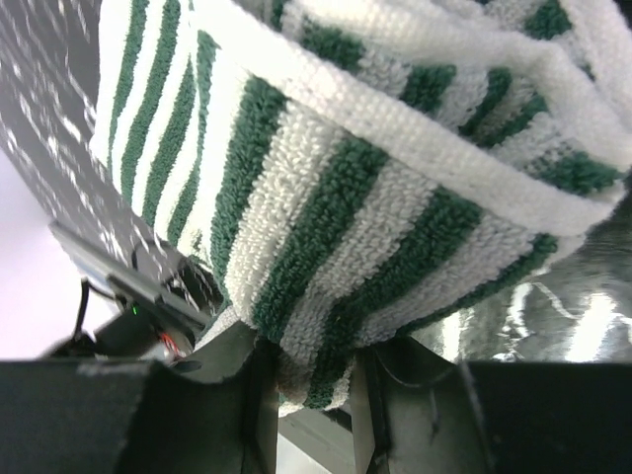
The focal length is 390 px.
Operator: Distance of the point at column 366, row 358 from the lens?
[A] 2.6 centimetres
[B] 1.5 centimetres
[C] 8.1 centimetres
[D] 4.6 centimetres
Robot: [C] 8.1 centimetres
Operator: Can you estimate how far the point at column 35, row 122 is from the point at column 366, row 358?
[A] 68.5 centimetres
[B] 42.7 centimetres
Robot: [B] 42.7 centimetres
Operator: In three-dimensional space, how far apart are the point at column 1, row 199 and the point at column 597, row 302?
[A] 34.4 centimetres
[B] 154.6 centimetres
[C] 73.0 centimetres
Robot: [C] 73.0 centimetres
